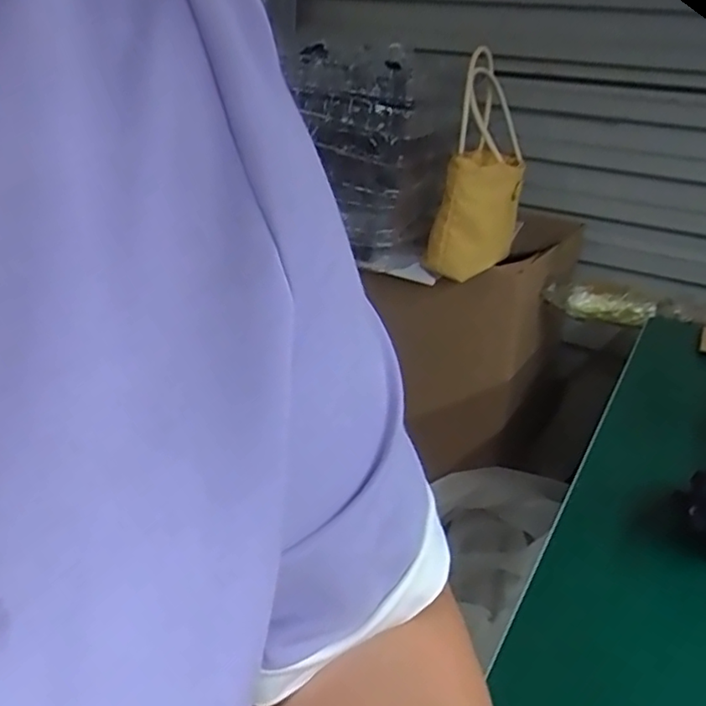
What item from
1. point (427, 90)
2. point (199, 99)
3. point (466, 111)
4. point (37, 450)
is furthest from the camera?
point (427, 90)

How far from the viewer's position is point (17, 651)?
5.18 inches

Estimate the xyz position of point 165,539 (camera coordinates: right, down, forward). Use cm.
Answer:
(-4.5, 4.5, 15.4)

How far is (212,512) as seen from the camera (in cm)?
16.0

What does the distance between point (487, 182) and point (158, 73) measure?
2.100 ft

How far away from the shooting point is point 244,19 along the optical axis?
173 millimetres

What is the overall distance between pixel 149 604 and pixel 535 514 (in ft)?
2.427

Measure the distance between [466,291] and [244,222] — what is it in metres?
0.632

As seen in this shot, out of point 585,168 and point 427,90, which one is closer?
point 427,90

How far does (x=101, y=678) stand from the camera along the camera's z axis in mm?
142

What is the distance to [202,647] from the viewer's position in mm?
159

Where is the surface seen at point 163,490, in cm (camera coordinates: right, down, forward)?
(-4.5, 3.3, 15.3)

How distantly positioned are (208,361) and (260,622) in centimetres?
7.1

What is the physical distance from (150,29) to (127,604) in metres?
0.138

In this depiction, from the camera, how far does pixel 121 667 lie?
14.5cm

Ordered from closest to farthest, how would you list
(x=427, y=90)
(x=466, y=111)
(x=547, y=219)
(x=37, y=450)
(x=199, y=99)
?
(x=37, y=450), (x=199, y=99), (x=466, y=111), (x=427, y=90), (x=547, y=219)

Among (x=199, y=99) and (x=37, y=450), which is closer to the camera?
(x=37, y=450)

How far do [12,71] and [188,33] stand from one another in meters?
0.046

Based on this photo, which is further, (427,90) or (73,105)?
(427,90)

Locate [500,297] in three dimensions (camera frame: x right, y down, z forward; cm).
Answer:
(17.8, -6.8, 77.3)

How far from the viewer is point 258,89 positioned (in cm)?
16.8

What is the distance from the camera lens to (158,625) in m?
0.151

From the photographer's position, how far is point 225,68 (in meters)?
0.163
